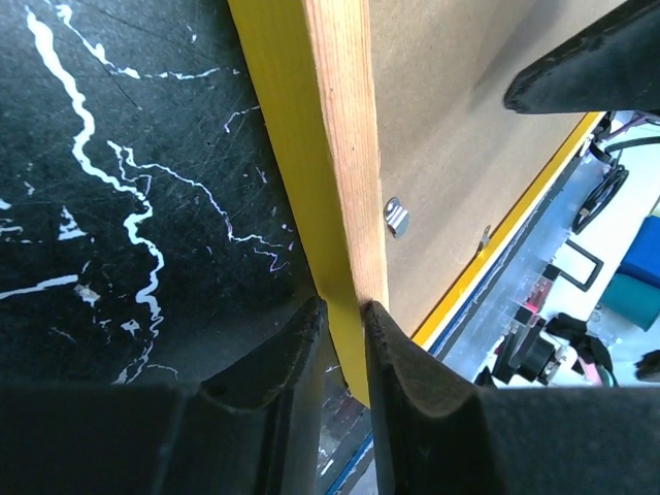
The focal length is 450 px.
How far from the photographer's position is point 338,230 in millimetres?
110

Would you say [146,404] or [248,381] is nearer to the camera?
[146,404]

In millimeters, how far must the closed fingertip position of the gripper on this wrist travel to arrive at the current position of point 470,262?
140

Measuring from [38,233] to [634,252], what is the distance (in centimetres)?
284.4

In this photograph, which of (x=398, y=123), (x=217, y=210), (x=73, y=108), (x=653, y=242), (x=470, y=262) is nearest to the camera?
(x=73, y=108)

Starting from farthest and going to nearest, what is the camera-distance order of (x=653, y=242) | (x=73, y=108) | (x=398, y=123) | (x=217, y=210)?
(x=653, y=242) > (x=398, y=123) > (x=217, y=210) > (x=73, y=108)

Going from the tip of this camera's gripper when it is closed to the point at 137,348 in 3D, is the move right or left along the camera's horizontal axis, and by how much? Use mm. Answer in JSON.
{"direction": "left", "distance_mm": 48}

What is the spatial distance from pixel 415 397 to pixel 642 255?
2.81 m

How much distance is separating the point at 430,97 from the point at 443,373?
86 mm

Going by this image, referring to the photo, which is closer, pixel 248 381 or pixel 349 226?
pixel 248 381

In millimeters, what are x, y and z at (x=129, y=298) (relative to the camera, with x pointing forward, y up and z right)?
(94, -11, -41)

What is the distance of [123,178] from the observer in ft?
0.26

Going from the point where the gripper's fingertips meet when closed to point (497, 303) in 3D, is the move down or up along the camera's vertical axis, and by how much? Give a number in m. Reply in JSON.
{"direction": "down", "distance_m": 0.049}

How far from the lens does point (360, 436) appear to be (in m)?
0.32

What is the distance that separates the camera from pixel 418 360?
3.53 inches

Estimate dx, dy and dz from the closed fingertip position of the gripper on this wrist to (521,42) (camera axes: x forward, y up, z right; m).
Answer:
(0.020, 0.099, 0.070)

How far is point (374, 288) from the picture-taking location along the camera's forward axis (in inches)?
5.51

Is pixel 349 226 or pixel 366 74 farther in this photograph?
pixel 349 226

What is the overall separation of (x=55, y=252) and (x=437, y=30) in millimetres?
105

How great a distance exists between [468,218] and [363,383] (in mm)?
95

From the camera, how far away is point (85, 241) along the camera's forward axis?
0.262 ft

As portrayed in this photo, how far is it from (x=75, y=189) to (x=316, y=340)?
0.06 m

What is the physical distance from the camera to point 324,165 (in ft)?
0.31

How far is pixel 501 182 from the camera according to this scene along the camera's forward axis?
237 mm

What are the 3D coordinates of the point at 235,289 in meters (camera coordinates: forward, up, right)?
(0.120, -0.011, -0.025)

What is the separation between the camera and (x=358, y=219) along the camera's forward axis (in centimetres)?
11.0

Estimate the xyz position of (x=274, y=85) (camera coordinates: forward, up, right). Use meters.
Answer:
(0.086, 0.031, -0.010)
